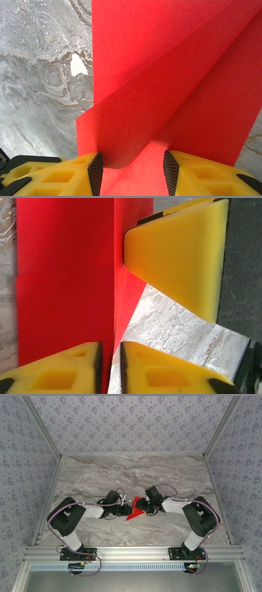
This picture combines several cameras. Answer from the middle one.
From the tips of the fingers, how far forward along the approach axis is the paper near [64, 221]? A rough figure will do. That'd be 3 cm.
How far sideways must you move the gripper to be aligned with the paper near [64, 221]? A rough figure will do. 2 cm to the left, approximately.
